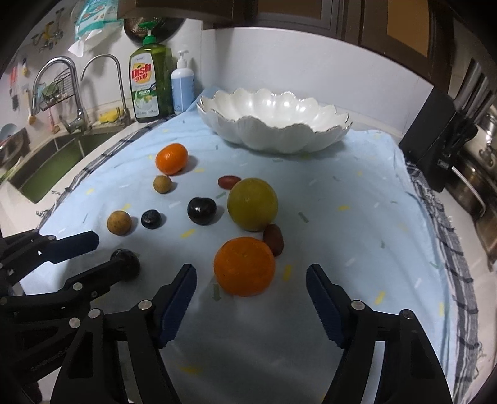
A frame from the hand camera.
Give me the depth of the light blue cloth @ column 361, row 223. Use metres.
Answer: 0.192 metres.
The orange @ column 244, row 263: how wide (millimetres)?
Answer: 42 millimetres.
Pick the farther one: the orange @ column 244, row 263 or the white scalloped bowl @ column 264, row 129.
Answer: The white scalloped bowl.
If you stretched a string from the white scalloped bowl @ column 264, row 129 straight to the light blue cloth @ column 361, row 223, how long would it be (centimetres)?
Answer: 16.1 centimetres.
